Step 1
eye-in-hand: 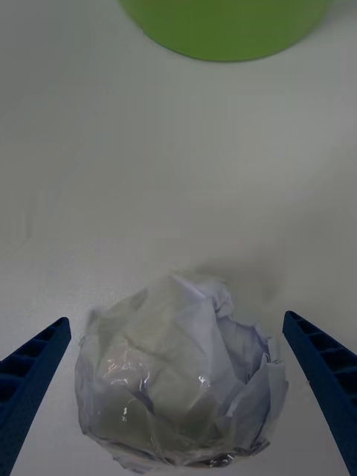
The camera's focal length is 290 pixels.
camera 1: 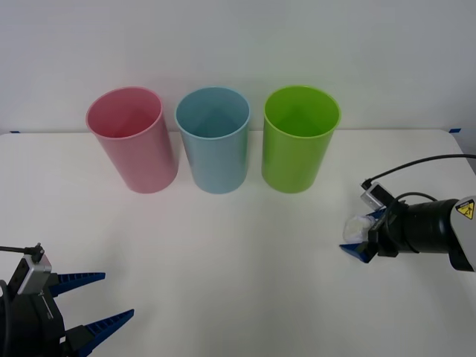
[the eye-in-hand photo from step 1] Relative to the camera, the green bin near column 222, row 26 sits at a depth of 15.6 cm.
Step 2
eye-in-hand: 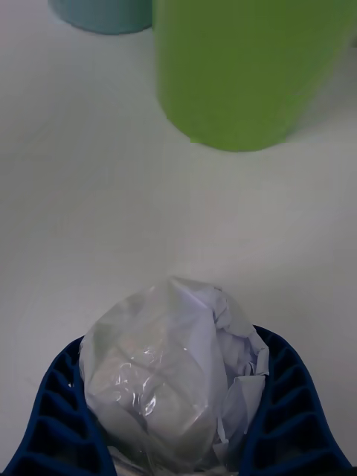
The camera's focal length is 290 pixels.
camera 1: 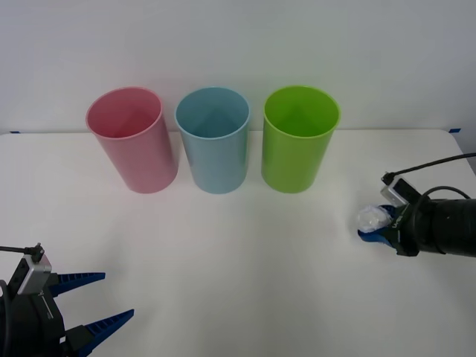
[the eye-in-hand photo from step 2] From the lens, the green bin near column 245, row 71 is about 18.6 cm away.
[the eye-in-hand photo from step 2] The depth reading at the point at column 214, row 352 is 9.0 cm.
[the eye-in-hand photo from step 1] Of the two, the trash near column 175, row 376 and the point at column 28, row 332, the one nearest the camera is the trash near column 175, row 376.
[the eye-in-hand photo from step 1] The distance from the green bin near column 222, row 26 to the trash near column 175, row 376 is 17.3 cm.
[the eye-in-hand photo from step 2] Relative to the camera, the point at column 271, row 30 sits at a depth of 15.8 cm.
